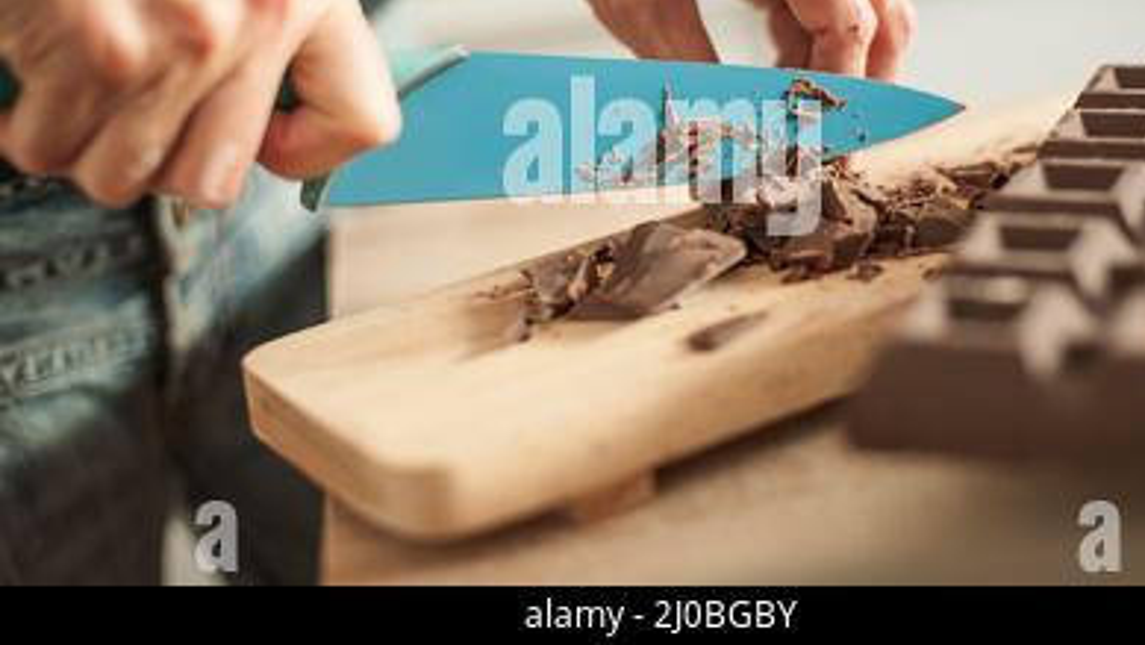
(1) How far does the chocolate bar segment at 1084,192 lie from the point of view of this shot in m? Round it.
Solution: 0.63 m
(2) How far is the chopped chocolate piece at 660,272 from me, looking through this camera in m? Round it.
Solution: 0.66 m
(3) Estimate the distance that separates the wooden cutting board at 581,384 and the chopped chocolate piece at 660,272. Use m. Round it.
Solution: 0.06 m
(4) Which sits further from the lens, the surface at 825,116 or the surface at 666,508?
Solution: the surface at 825,116
